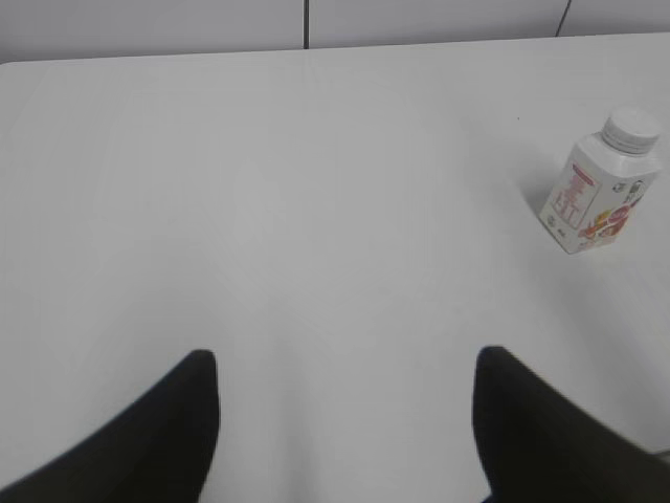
What is the true length of the bottle, not its size in pixels?
(A) 73 mm
(B) 129 mm
B

How far do you reckon the cap at (630, 126) is from the bottle at (597, 195)?
(A) 59 mm
(B) 128 mm
A

